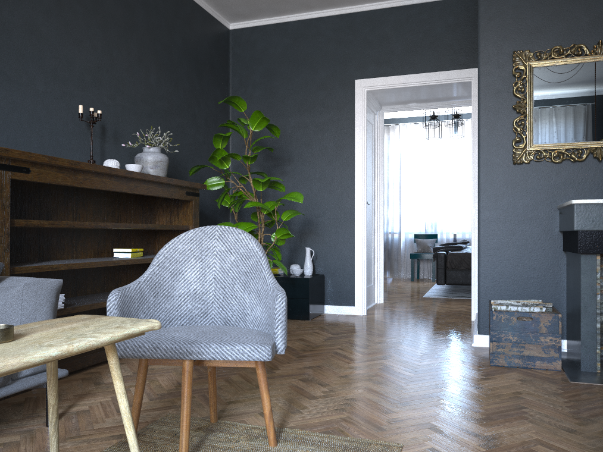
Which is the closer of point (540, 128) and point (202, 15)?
point (540, 128)

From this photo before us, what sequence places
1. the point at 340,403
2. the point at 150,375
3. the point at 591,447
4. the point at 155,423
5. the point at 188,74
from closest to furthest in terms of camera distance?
the point at 591,447 < the point at 155,423 < the point at 340,403 < the point at 150,375 < the point at 188,74

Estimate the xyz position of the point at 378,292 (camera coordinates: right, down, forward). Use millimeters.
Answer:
(869, 751, 5960)

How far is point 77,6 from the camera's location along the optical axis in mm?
3507

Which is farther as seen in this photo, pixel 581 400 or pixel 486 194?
pixel 486 194

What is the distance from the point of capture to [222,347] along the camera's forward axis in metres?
1.75

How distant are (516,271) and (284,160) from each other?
2619 mm

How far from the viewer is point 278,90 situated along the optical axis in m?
5.42

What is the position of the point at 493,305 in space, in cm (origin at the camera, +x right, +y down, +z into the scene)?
(124, 51, 341)

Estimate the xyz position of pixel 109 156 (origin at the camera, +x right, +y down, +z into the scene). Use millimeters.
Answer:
(-1376, -502, 3797)

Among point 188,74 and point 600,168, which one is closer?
point 600,168

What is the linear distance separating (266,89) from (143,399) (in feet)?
12.4

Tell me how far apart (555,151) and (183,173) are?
118 inches

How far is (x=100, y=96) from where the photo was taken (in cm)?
371

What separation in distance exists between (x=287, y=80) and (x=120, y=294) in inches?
155

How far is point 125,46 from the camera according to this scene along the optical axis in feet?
13.1

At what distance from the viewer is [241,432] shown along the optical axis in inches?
80.4

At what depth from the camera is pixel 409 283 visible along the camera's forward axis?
847 cm

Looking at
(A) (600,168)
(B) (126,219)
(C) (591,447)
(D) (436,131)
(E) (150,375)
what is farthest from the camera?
(D) (436,131)

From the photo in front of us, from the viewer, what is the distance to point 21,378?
2.00 metres

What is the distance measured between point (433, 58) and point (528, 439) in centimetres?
380

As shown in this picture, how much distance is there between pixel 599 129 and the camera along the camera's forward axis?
11.3ft

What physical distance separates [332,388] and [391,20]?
3750 millimetres
